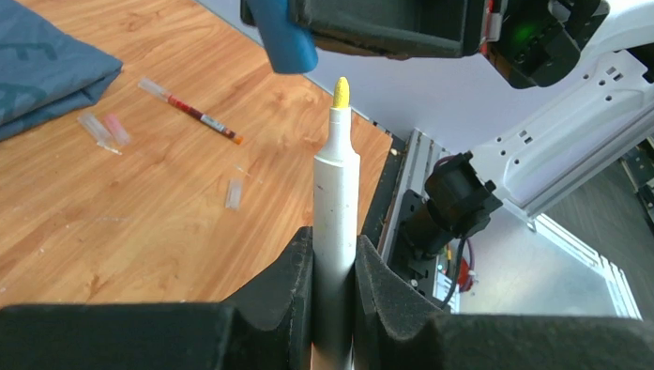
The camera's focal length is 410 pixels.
In this picture, how far from the camera is pixel (118, 63) in cm? Leave out the unit.
45.3

Estimate depth: the dark red pen at (190, 110). I need it in cm. Leave out the unit.
52.1

At what distance from the camera does pixel (229, 239) appear in cm? Leave out the unit.
43.2

please estimate depth for the blue cloth at (7, 72)
I need it in cm. Leave out the unit.
37.3

How far into the scene is the tabletop at (44, 231), counting from the camera in cm? Leave out the unit.
34.4

How big is the depth gap between pixel (98, 32) and pixel (347, 110) in cm? Leave out the unit.
43.5

